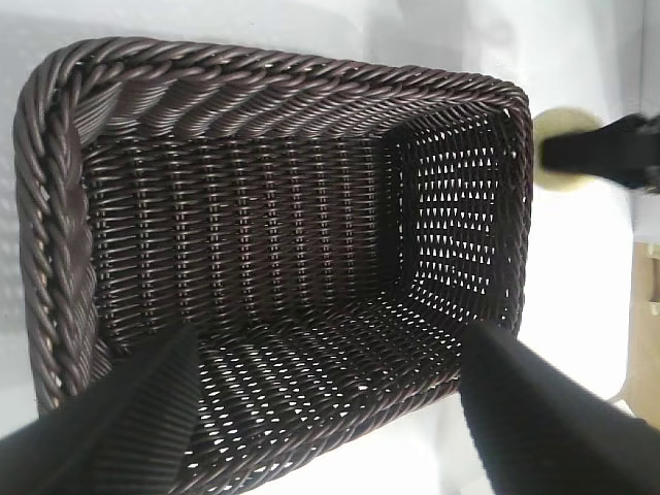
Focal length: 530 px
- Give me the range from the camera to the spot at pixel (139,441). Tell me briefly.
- The z-distance from the camera to the spot at pixel (139,441) is 8.2 centimeters.
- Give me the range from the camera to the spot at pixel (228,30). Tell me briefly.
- The z-distance from the camera to the spot at pixel (228,30) is 33.1 centimeters.
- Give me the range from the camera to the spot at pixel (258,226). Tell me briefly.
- The z-distance from the camera to the spot at pixel (258,226) is 34.3 centimeters.
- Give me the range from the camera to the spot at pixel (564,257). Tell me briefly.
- The z-distance from the camera to the spot at pixel (564,257) is 61.8 centimeters.
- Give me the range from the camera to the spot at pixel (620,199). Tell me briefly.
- The z-distance from the camera to the spot at pixel (620,199) is 68.4 centimeters.
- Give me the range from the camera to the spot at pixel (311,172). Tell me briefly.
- The z-distance from the camera to the spot at pixel (311,172) is 36.3 centimeters.
